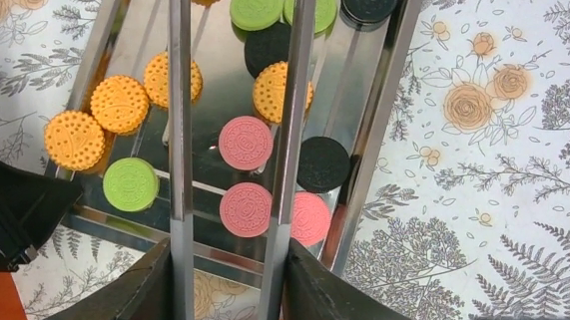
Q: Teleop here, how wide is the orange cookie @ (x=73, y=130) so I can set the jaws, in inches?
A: Roughly 1.9in.
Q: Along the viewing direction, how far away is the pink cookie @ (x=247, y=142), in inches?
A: Roughly 14.1in.
